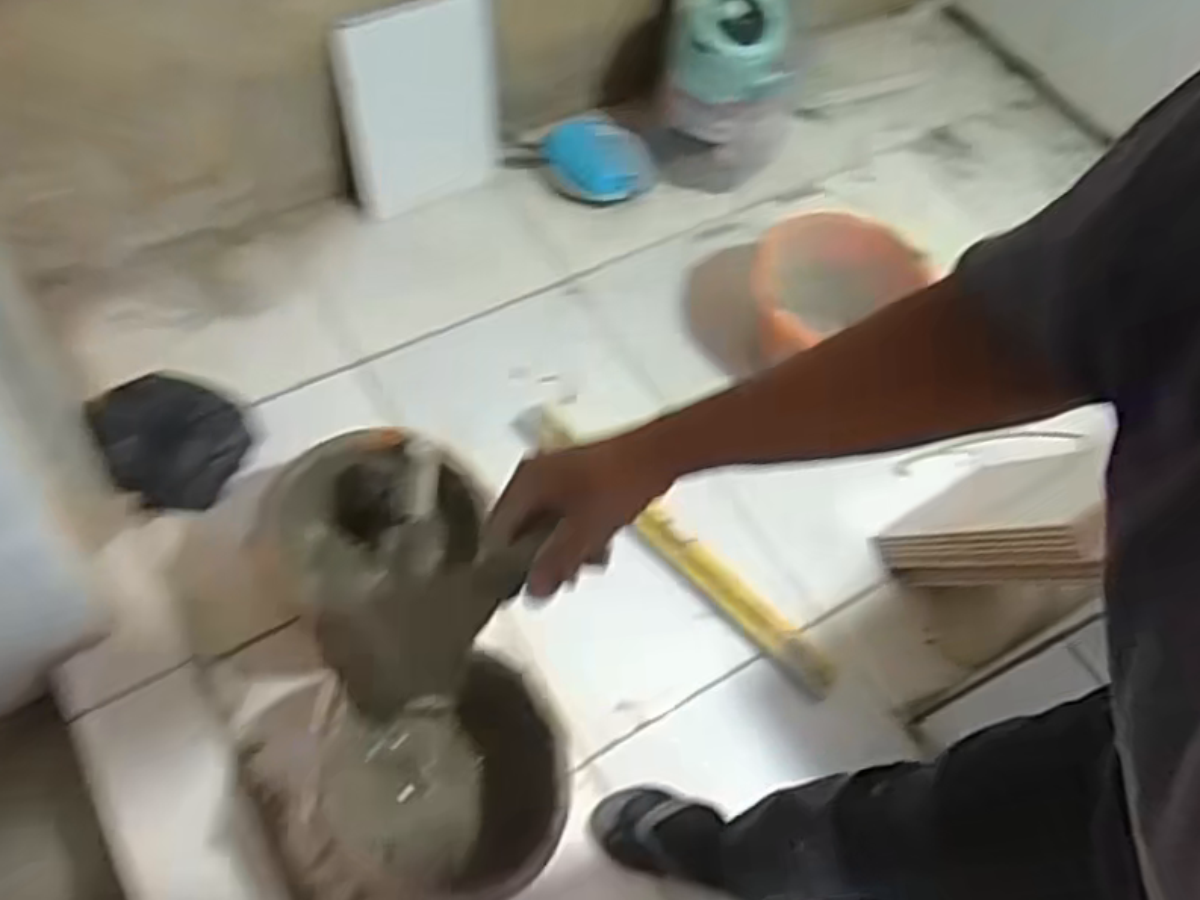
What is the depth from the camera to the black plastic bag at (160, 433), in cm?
135.2
